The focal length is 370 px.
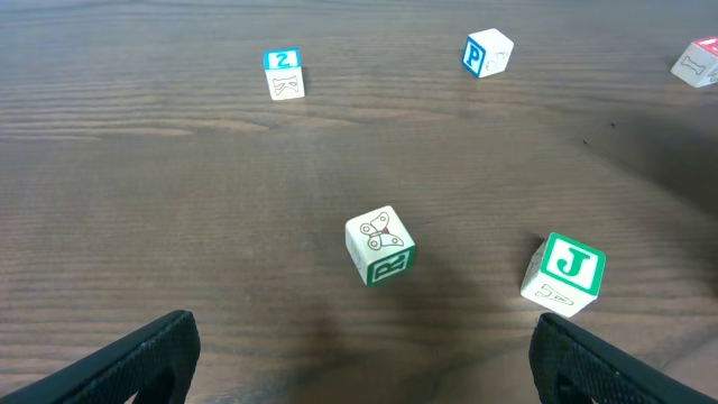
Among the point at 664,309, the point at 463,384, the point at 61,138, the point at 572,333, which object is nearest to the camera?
the point at 572,333

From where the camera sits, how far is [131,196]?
0.256 metres

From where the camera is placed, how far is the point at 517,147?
28.6 cm

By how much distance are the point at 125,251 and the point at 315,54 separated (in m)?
0.248

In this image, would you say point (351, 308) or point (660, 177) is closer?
point (351, 308)

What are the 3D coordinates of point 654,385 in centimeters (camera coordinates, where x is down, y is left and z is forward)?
(3.0, -4.8, 6.0)

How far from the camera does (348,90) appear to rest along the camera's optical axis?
1.080 feet

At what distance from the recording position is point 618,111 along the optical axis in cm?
31.3

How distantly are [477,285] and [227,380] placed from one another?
148 mm

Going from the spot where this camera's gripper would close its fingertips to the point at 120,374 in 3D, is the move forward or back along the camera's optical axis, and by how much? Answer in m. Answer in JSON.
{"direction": "back", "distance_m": 0.028}

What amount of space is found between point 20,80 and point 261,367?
36.7cm

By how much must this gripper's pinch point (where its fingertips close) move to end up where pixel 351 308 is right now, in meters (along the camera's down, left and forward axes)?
(0.027, 0.005, 0.114)

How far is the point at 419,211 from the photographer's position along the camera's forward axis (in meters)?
0.249

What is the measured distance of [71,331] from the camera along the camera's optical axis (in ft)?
0.656

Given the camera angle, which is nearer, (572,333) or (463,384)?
(572,333)

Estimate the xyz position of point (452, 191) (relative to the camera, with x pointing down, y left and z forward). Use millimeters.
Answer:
(-8, -65, 260)

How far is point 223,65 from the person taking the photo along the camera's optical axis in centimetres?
35.3

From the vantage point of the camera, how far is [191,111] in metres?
0.312

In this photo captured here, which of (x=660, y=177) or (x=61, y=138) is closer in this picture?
(x=660, y=177)

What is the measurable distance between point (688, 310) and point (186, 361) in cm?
26.1

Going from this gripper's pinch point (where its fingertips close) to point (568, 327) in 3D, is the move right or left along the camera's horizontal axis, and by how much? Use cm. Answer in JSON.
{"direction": "right", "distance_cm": 4.8}

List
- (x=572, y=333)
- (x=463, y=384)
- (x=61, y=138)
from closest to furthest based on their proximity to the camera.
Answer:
(x=572, y=333) < (x=463, y=384) < (x=61, y=138)

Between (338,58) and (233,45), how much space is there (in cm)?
11.2

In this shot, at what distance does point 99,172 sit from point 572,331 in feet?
1.026

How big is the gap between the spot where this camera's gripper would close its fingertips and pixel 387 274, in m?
0.118

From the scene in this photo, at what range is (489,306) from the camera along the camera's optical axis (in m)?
0.209

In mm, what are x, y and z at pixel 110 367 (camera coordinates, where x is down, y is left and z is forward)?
(29, 45, 65)
